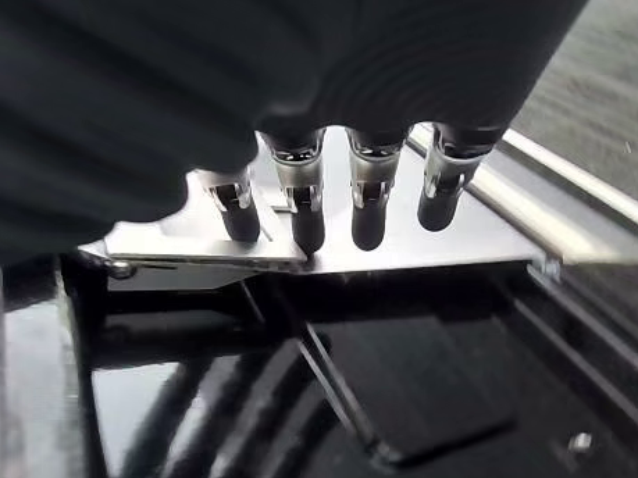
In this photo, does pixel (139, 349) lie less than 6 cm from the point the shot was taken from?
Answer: No.
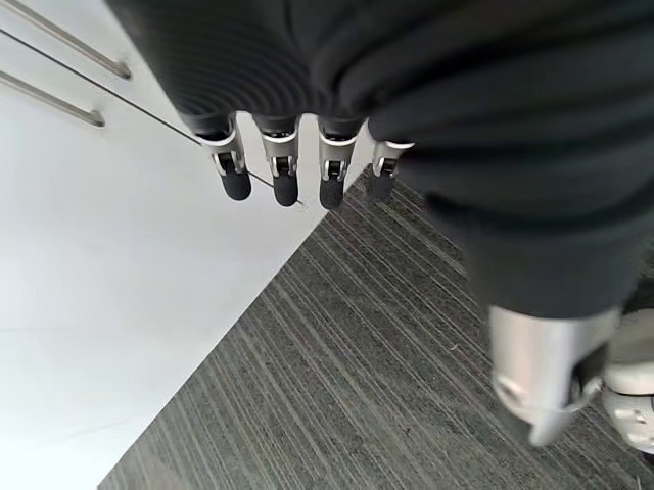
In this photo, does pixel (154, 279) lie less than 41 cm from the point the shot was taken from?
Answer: No.
